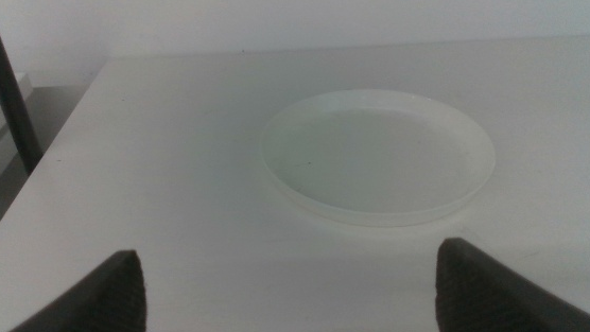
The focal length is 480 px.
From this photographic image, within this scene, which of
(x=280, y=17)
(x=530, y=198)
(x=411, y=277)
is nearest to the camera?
(x=411, y=277)

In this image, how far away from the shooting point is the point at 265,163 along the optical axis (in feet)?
1.250

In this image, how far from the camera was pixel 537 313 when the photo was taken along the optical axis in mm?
82

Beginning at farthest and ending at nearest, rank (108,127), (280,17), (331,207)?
(280,17), (108,127), (331,207)

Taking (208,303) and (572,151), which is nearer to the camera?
(208,303)

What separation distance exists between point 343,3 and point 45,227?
0.426m

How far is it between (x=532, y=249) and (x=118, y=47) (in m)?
0.525

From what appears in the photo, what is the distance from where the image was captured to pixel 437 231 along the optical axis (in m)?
0.333

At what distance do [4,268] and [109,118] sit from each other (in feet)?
0.682

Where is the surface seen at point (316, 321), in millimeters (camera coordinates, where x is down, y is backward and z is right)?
(88, -273, 12)

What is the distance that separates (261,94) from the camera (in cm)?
52.2

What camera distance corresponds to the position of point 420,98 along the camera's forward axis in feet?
1.512

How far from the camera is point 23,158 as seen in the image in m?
0.446

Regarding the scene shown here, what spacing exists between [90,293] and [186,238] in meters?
0.247

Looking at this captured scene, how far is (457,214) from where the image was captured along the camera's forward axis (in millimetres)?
347

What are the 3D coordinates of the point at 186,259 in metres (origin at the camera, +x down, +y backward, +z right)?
(0.062, -0.318, -0.072)

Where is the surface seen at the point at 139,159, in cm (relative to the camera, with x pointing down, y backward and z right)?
(-0.6, -42.0, -13.7)

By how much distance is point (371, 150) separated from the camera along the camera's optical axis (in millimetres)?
417

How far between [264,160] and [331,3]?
11.57 inches

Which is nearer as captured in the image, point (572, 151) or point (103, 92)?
point (572, 151)

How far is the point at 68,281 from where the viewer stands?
0.304m

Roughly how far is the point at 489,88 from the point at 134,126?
370 mm

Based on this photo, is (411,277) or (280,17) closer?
(411,277)
